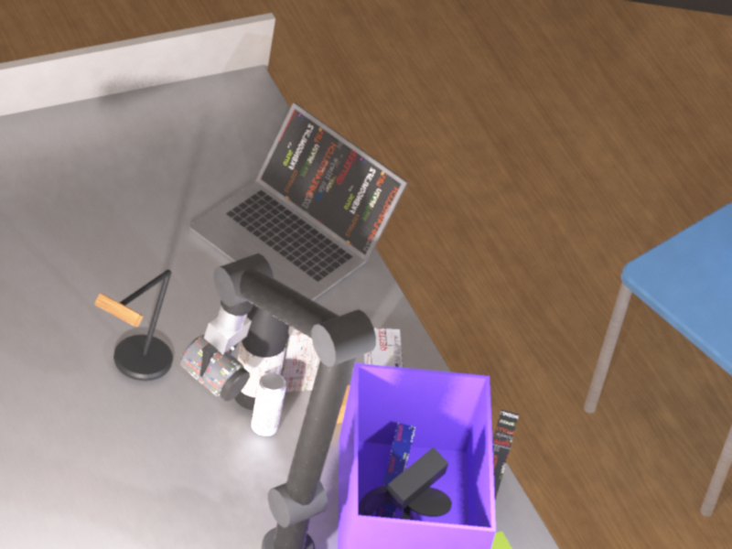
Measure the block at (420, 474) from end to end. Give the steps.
Actual size ≈ 12.5 cm
Endpoints: (390, 500), (442, 457)
Size in the image = √((442 − 390)² + (500 − 457)²) = 67 px
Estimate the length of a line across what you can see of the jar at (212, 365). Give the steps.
Actual size ≈ 12.9 cm
Endpoints: (188, 345), (240, 389)
Size in the image = √((240 − 188)² + (389 − 345)²) = 68 px
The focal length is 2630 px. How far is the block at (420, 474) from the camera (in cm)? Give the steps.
Distance = focal length × actual size ÷ size in the image = 2630 × 12.5 ÷ 67 = 490.7 cm
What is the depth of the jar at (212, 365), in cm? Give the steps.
Distance = focal length × actual size ÷ size in the image = 2630 × 12.9 ÷ 68 = 498.9 cm
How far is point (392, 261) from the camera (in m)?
6.43
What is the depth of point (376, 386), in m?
5.05
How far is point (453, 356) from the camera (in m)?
6.24
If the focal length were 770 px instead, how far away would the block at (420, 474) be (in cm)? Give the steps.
Distance = focal length × actual size ÷ size in the image = 770 × 12.5 ÷ 67 = 143.7 cm
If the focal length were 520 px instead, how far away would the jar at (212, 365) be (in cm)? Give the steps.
Distance = focal length × actual size ÷ size in the image = 520 × 12.9 ÷ 68 = 98.6 cm
